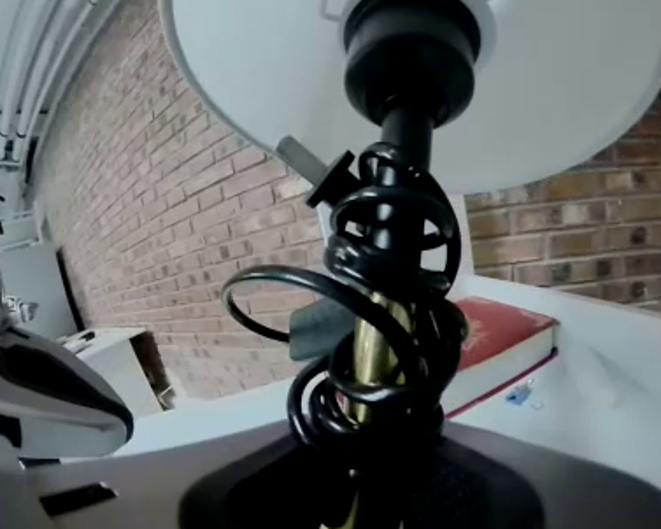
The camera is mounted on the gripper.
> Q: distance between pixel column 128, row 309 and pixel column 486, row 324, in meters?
1.613m.
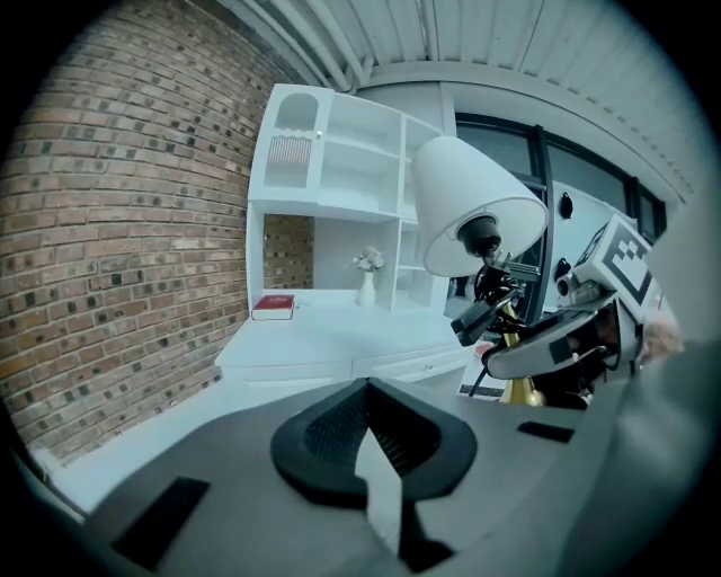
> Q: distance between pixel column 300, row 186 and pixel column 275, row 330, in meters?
0.596m.
